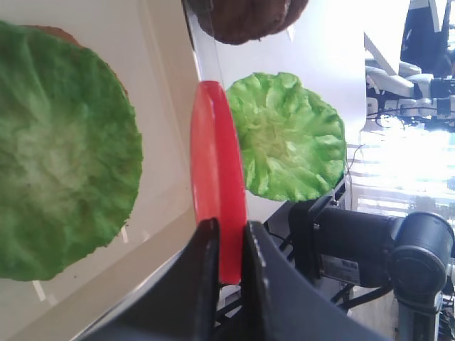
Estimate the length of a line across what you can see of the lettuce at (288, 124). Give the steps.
Actual span ~ 11.3 cm
Edge pixels: (278, 75), (304, 200)
Span in pixels = sqrt((304 - 278)**2 + (200 - 75)**2) = 128 px
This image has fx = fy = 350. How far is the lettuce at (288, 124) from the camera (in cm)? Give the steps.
Depth = focal length * actual span / span in pixels = 350 * 11.3 / 128 = 30.9 cm
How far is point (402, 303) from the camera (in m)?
0.426
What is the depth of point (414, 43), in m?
1.511
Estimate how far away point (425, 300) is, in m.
0.401
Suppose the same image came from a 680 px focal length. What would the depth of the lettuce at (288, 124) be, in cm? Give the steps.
Depth = focal length * actual span / span in pixels = 680 * 11.3 / 128 = 60.0 cm
